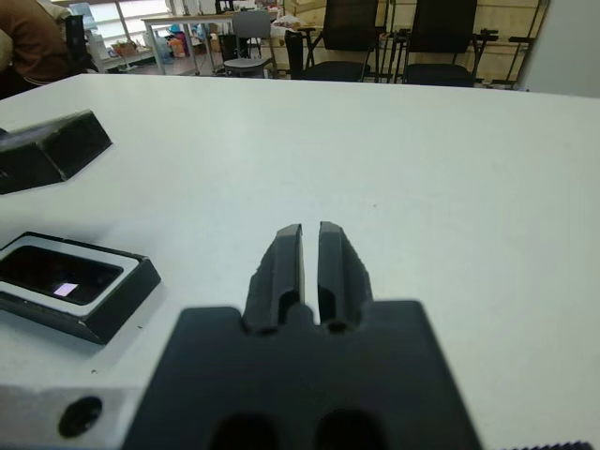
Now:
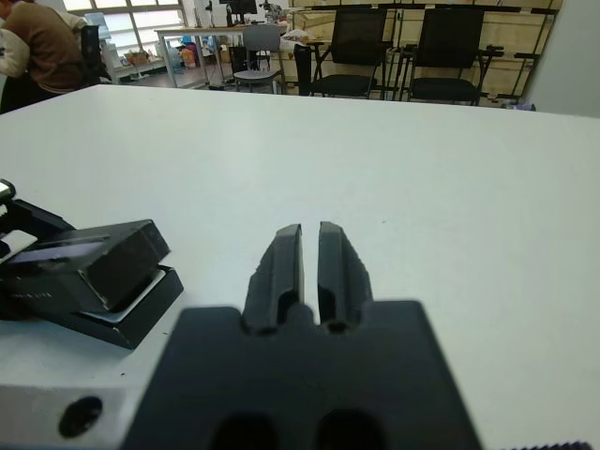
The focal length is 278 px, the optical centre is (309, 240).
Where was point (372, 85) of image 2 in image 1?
[365, 72]
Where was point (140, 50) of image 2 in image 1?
[127, 40]
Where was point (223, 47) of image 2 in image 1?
[213, 35]
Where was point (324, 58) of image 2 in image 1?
[316, 44]
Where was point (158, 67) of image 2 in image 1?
[147, 58]
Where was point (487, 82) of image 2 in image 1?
[481, 68]
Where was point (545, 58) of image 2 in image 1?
[540, 42]
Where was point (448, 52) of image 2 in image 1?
[442, 36]
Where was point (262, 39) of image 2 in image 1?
[253, 26]
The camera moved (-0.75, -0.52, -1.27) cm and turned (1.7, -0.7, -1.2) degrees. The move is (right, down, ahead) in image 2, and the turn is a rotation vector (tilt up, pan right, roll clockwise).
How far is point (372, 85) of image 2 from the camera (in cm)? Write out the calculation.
Same point in image 1: (365, 72)
Lens distortion: small
Without the rotation = (365, 72) rotated by (-1.7, 0.7, 1.2) degrees = (371, 84)
Disparity in x = 371 − 372 = -1 px, too small to triangulate
Depth ≈ 222.2 cm
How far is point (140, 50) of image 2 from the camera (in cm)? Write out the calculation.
Same point in image 1: (127, 40)
Lens distortion: small
Without the rotation = (127, 40) rotated by (-1.7, 0.7, 1.2) degrees = (139, 50)
Disparity in x = 139 − 140 = -1 px, too small to triangulate
Depth ≈ 353.9 cm
